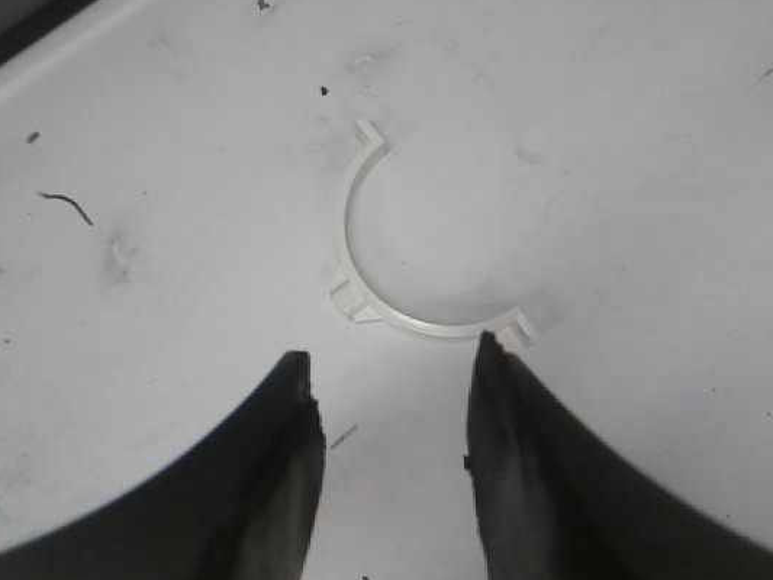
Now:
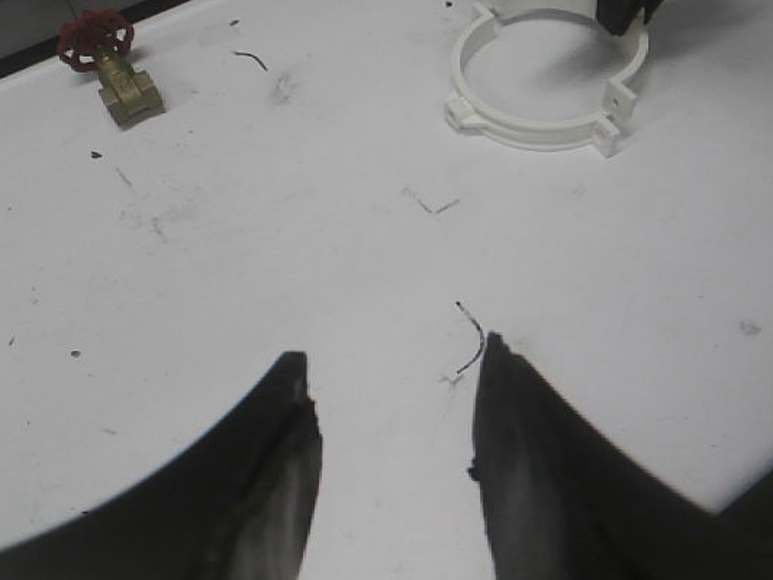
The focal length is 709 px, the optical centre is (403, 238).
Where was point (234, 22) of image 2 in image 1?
[33, 136]
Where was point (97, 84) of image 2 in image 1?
out of view
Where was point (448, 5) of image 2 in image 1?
[323, 92]
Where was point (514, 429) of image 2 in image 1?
on the gripper
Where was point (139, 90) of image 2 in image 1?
out of view
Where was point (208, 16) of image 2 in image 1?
out of view
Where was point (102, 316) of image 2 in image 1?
out of view
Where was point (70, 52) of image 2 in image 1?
out of view
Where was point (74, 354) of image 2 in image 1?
out of view
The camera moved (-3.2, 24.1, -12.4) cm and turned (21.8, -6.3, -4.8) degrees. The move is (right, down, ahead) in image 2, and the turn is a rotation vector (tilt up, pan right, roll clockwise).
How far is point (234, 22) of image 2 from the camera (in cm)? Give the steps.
Same point in image 1: (33, 136)
Lens distortion: small
Without the rotation = (33, 136) rotated by (-21.8, 6.3, 4.8) degrees = (123, 381)
Shift in y = 381 − 22 = 359 px
Pixels from centre = 381 − 238 = 143 px
Depth = (focal length × move down − pixels from centre × move ahead) ÷ shift = (709 × 24.1 − 143 × (-12.4)) ÷ 359 = (17086.9 − (-1773.2)) ÷ 359 = 18860.1 ÷ 359 = 52.5 cm
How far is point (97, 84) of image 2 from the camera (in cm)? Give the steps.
Same point in image 1: out of view, so can't triangulate
Depth ≈ 49.6 cm
